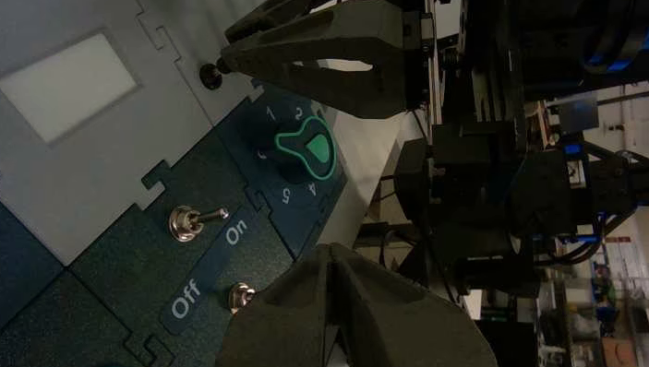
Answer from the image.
the spot at pixel column 161, row 153 range from camera ... 17.8 centimeters
the socket at column 210, row 76 range from camera ... 20.9 centimeters
the spot at pixel column 233, row 353 range from camera ... 7.0 centimeters
